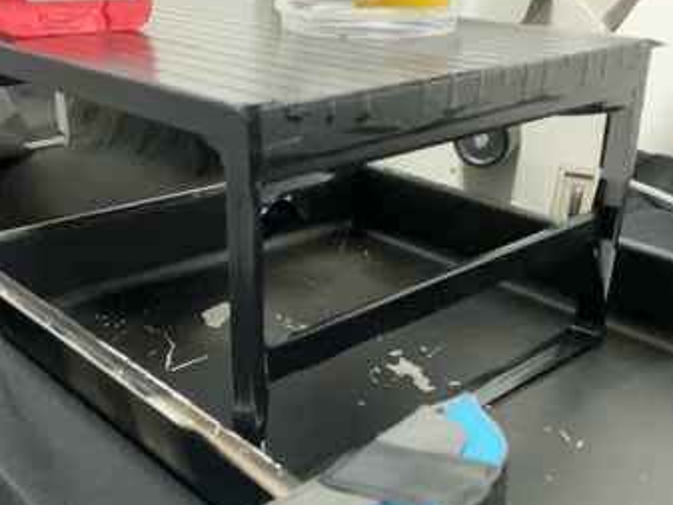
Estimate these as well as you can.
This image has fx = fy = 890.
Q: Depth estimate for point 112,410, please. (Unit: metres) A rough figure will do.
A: 0.37m.
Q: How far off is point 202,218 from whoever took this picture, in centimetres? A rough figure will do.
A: 55cm.
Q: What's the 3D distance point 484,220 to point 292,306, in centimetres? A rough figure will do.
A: 13cm.
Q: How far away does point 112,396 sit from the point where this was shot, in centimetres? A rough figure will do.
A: 36cm.
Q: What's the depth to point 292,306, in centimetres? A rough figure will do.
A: 50cm.
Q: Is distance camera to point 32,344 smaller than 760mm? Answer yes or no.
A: Yes.
